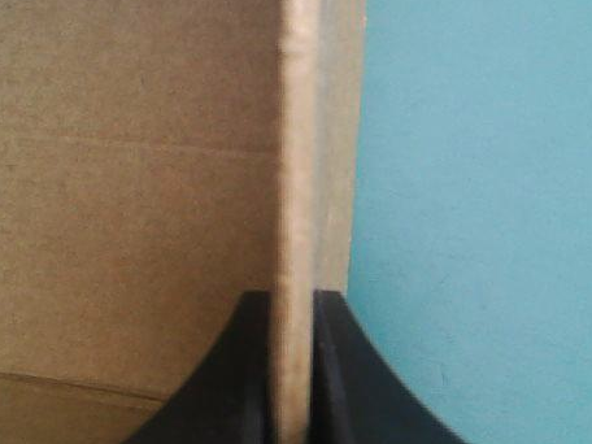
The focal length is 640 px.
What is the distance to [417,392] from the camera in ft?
1.043

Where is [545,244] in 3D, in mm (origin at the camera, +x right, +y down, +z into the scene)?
(122, 11, 319)

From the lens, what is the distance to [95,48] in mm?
178

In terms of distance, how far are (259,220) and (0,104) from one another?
0.267 ft

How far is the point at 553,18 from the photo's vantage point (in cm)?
32.5

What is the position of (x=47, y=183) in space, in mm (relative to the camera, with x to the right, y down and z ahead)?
(-73, -11, 187)

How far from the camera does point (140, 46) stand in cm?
17.8

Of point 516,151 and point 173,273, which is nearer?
point 173,273

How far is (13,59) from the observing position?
0.587 feet

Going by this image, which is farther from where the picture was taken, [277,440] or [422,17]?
[422,17]

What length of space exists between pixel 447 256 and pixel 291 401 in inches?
9.49

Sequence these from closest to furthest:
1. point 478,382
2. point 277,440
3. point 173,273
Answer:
1. point 277,440
2. point 173,273
3. point 478,382

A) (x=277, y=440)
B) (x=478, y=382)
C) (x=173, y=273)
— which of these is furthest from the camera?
(x=478, y=382)

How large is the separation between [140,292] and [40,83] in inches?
2.66

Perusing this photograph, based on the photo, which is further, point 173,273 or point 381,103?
point 381,103

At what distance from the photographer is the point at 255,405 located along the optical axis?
0.271ft

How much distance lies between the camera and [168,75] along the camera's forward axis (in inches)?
7.07

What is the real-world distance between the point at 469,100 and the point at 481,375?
135mm

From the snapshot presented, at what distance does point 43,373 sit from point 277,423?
13.2cm

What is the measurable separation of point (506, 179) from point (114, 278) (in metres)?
0.208

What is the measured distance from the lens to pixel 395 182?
32.6cm

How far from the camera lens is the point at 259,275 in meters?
0.193

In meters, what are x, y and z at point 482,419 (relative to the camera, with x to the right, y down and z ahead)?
(0.088, 0.093, 0.315)
